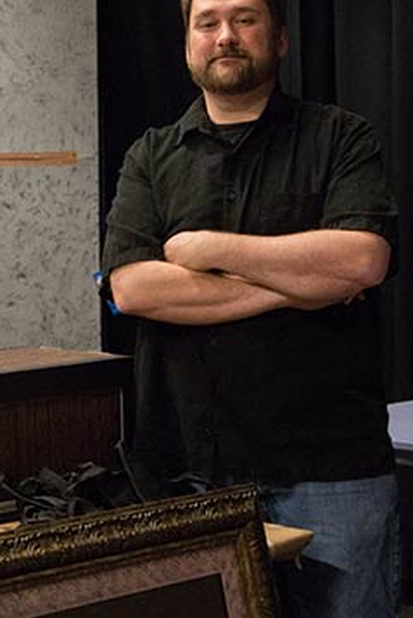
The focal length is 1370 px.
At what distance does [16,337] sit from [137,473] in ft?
5.84

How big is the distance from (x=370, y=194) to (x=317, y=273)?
17cm

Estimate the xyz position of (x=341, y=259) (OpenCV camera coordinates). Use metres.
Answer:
(0.22, -0.08, 2.23)

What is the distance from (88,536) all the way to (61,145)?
2468 mm

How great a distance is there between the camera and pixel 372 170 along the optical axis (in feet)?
7.58

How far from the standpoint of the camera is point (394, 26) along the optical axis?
13.6ft

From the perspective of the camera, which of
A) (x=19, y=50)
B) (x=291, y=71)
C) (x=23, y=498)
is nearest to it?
(x=23, y=498)

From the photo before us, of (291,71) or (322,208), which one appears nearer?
(322,208)

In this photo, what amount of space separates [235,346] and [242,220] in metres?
0.22

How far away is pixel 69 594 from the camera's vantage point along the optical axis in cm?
146

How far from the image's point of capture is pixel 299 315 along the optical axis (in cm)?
228

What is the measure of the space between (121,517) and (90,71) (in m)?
2.55

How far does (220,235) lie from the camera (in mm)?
2261

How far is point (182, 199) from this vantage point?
2.37 m

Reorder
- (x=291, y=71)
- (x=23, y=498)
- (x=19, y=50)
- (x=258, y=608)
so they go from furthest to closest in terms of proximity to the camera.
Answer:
(x=291, y=71) → (x=19, y=50) → (x=23, y=498) → (x=258, y=608)

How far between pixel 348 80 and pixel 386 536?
90.2 inches

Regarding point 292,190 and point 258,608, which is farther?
point 292,190

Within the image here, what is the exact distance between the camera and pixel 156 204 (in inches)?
94.9

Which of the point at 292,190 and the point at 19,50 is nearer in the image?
the point at 292,190

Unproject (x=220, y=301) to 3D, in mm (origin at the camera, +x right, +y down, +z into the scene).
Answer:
(23, -13, 2263)

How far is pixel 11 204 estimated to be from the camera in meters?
3.76

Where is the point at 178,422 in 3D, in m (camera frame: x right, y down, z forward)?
(-0.05, 0.19, 2.35)

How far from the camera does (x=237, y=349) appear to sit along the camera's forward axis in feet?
7.49
